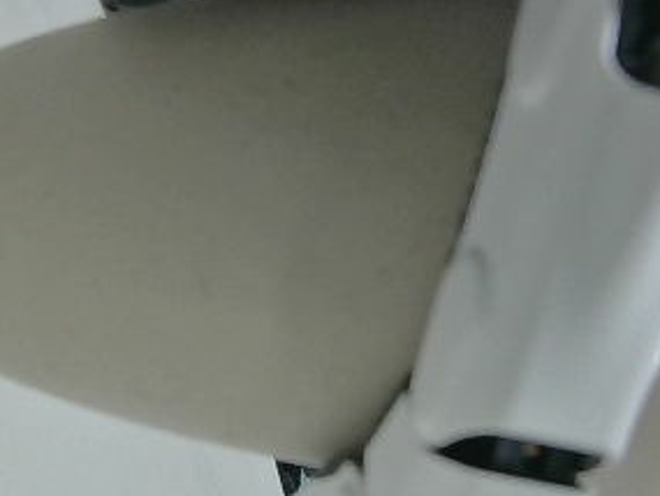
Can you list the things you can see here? I can see a large smooth beige shape with curved edges, a white hardware part with dark openings, small dark bits at the edges and a pale background.
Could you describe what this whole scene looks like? A smooth beige or greyish surface with curved edges fills much of the view, with a paler surface showing beyond it. A white piece of hardware with dark openings runs down the right side. The picture is blurry and rather dim.
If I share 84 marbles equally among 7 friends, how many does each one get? Each friend gets 12 marbles.
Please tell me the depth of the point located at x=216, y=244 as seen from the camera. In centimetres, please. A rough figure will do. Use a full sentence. The point located at x=216, y=244 sits 12 cm from the camera.
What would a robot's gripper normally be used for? It is normally used to grasp, hold and move objects.
